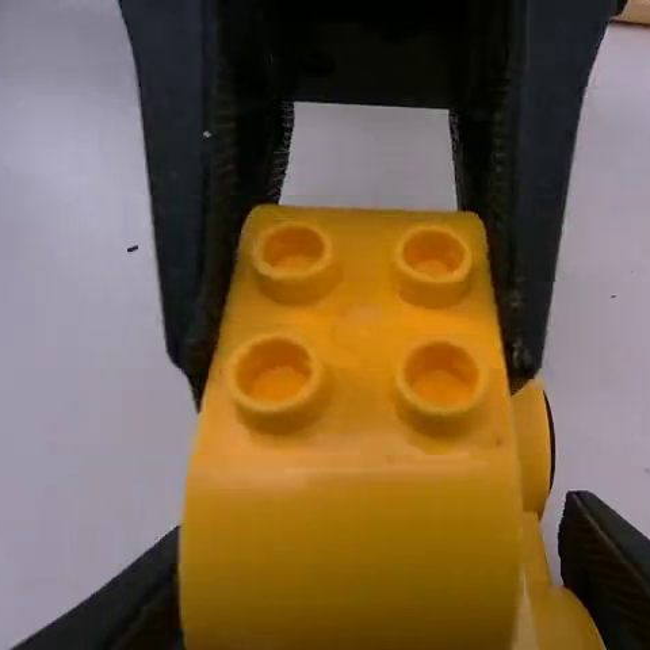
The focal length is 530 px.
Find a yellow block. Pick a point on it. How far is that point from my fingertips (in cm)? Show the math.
Where the fingertips would meet: at (409, 526), depth ≈ 9.5 cm
Yellow block: at (354, 504), depth ≈ 4.8 cm
Ahead = object depth − fingertip depth = 4.8 − 9.5 = -4.7 cm
Right of the fingertips ≈ -0.5 cm
Down from the fingertips ≈ -1.9 cm
Straight-line distance = √(ahead² + right² + down²) = √((-4.7)² + (-0.5)² + (-1.9)²) = 5.1 cm
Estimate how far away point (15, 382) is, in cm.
13.0
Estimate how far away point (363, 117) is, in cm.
23.3
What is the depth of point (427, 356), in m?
0.053
